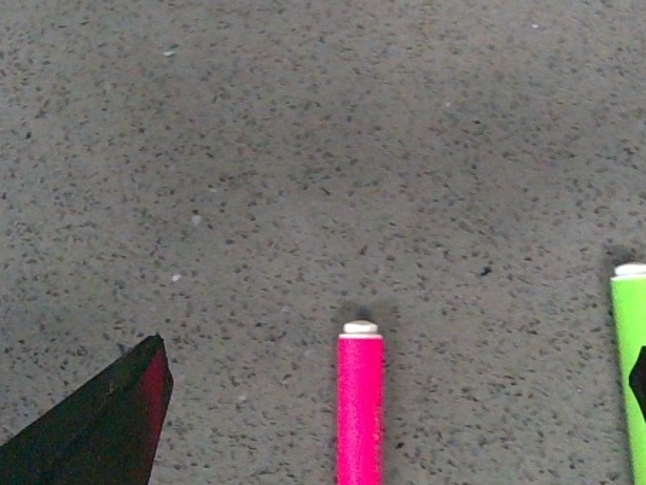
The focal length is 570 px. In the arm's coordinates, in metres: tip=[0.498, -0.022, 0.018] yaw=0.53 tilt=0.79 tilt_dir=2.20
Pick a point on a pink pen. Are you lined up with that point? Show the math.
Pink pen: pixel (359, 441)
Going straight down, the gripper lands at: (391, 367)
Offset right in the image: about -0.011 m
Offset up in the image: about -0.025 m
Image right, in the arm's axes = (cos(yaw), sin(yaw)) = (cos(0.53), sin(0.53)) = (0.863, 0.506)
Image up, in the arm's axes = (-sin(yaw), cos(yaw)) = (-0.506, 0.863)
Move = offset right * image right + offset up * image up = -0.011 * (0.863, 0.506) + (-0.025) * (-0.506, 0.863) = (0.003, -0.027) m
Target = tip + move = (0.498, -0.022) + (0.003, -0.027) = (0.501, -0.049) m
Distance to move = sqrt(0.003^2 + (-0.027)^2) = 0.027 m
Lined up (within 0.02 m)? 0.027 >= 0.02, so no
